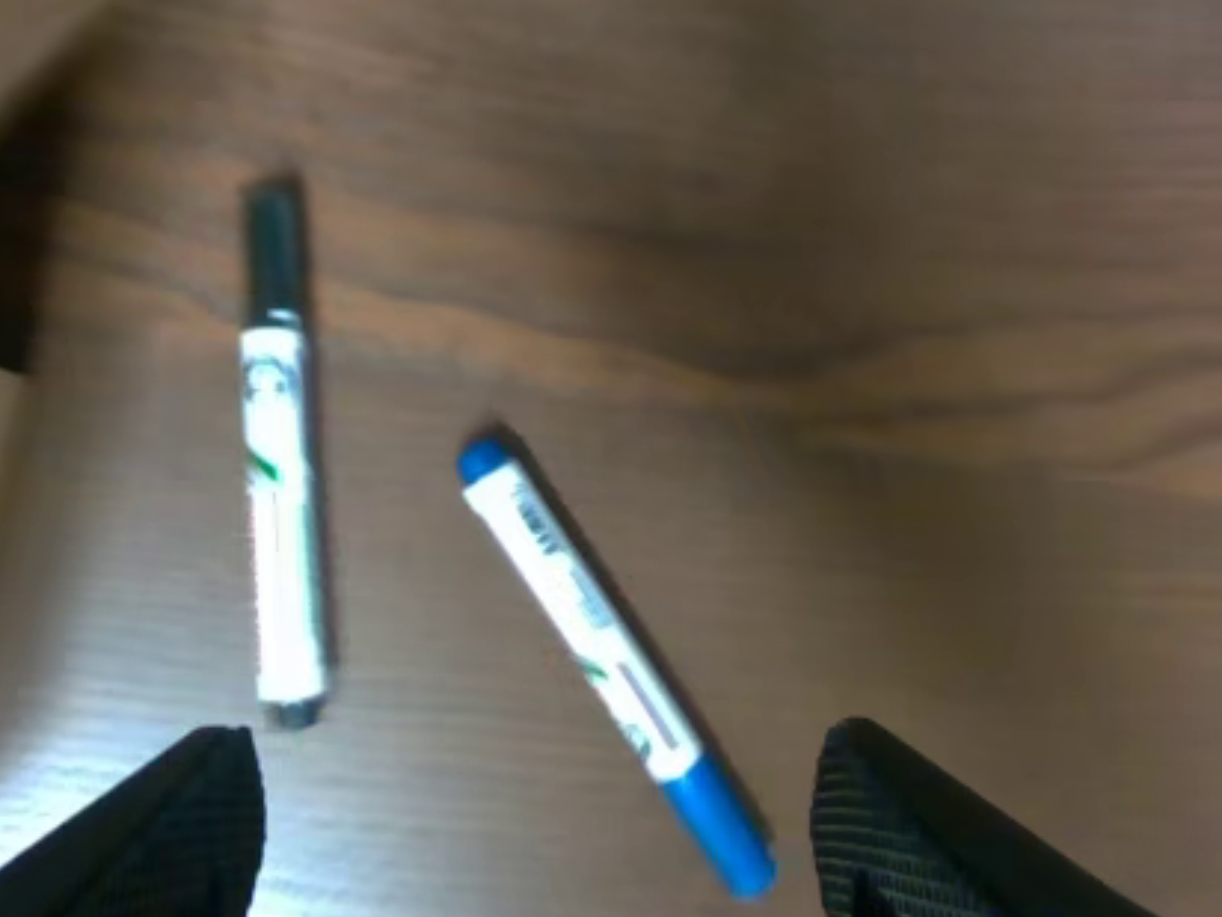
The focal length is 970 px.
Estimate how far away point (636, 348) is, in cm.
27.2
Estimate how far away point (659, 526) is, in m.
0.269
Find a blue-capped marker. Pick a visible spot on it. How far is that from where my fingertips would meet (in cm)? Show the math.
Where the fingertips would meet: pixel (529, 794), depth ≈ 9.5 cm
Blue-capped marker: pixel (496, 485), depth ≈ 25.1 cm
Ahead = object depth - fingertip depth = 25.1 - 9.5 = 15.6 cm
Right of the fingertips ≈ -0.9 cm
Down from the fingertips ≈ -2.3 cm
Total distance = √(ahead² + right² + down²) = √(15.6² + (-0.9)² + (-2.3)²) = 15.8 cm
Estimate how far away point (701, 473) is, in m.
0.272
